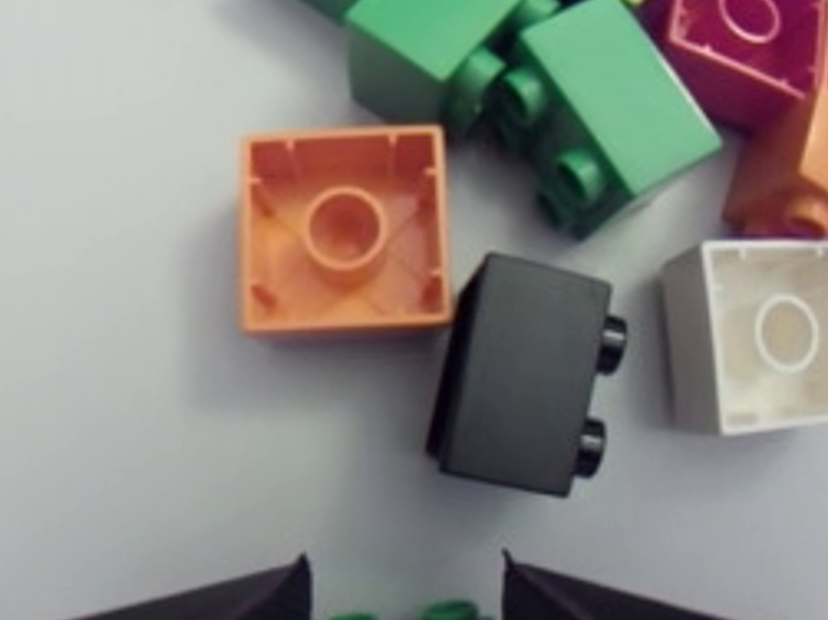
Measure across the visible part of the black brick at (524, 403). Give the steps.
Actual span ≈ 3.1 cm
Opposite edges: (507, 485), (553, 265)
Span in pixels = √((553 − 507)² + (485 − 265)²) = 225 px
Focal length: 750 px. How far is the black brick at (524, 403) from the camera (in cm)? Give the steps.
Distance = focal length × actual span ÷ span in pixels = 750 × 3.1 ÷ 225 = 10.3 cm
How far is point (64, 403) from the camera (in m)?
0.131
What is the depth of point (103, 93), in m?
0.134
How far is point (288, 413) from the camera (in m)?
0.133
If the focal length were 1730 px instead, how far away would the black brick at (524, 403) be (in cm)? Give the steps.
Distance = focal length × actual span ÷ span in pixels = 1730 × 3.1 ÷ 225 = 23.8 cm
